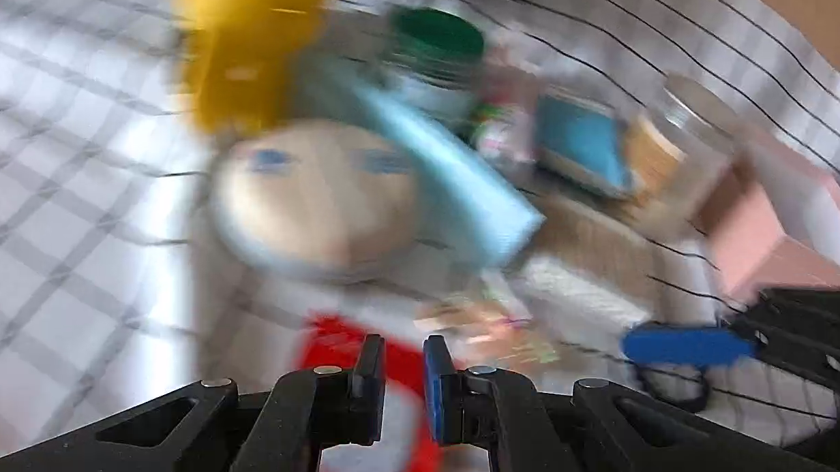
Input: Which of the image's two halves, left or right, should you print if you want the yellow cup out of the print?
A: right B: left
Output: A
Input: If the pink box near column 758, row 203 were dragged vertically to the bottom of the photo, would the bottom-left quarter contain it?
A: no B: yes
Output: A
Input: Turn the photo upside down with a half-turn. Is the green-lidded jar then to the left or right of the yellow cup?
A: left B: right
Output: A
